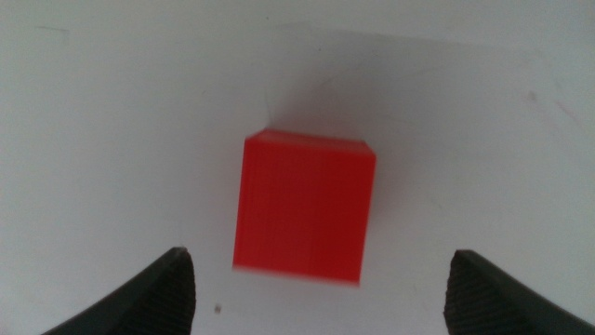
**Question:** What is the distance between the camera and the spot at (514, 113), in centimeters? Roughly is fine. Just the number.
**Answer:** 20

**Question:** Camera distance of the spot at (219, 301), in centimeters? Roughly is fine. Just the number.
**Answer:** 22

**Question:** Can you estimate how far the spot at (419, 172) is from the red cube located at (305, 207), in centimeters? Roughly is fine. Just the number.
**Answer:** 7

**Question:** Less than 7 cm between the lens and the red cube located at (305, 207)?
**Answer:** No

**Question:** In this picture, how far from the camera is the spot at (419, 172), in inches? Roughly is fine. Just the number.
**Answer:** 8

